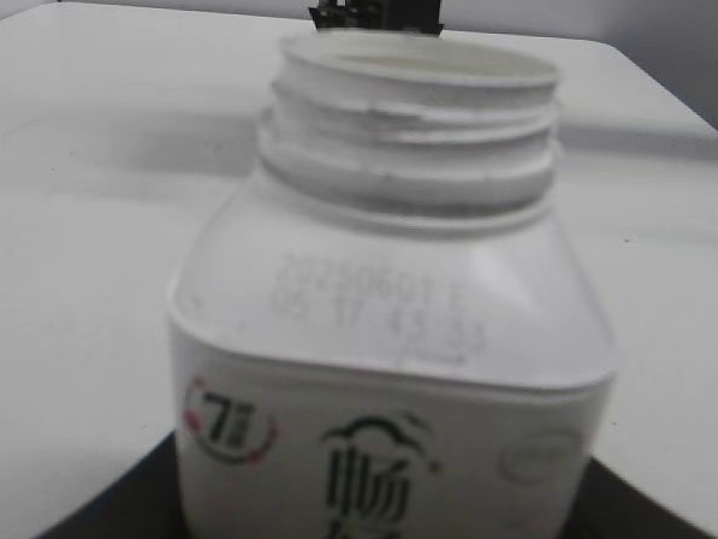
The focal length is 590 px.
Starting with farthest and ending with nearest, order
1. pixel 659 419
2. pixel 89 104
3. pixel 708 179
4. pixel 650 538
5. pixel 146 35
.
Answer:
pixel 146 35 → pixel 89 104 → pixel 708 179 → pixel 659 419 → pixel 650 538

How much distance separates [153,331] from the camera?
20.8cm

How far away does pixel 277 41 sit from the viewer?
21.22 inches

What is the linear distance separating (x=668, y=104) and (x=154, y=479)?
1.566 feet

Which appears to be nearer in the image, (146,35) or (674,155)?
(674,155)

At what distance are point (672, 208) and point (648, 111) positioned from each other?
0.156 metres

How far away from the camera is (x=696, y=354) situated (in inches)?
8.59

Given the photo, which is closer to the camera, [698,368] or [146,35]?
[698,368]

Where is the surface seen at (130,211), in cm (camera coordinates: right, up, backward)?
(-10.7, 2.7, -27.6)

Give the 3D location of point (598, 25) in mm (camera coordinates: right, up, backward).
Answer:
(246, 251, -611)

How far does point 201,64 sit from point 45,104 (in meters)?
0.132

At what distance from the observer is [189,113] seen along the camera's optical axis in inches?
15.06

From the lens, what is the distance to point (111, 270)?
0.237 meters

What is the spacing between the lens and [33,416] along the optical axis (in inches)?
6.88

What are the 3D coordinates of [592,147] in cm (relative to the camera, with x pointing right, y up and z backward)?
(14.6, 7.7, -37.3)

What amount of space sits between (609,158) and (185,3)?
18.79 inches

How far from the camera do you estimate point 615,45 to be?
0.619 meters

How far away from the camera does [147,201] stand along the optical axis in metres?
0.284

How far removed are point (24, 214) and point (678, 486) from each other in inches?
10.73

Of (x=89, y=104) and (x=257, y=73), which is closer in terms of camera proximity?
(x=89, y=104)

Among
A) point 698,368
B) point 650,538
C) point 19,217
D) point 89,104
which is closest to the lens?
point 650,538

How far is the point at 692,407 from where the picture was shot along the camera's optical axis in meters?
0.197

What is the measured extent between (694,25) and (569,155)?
0.367m
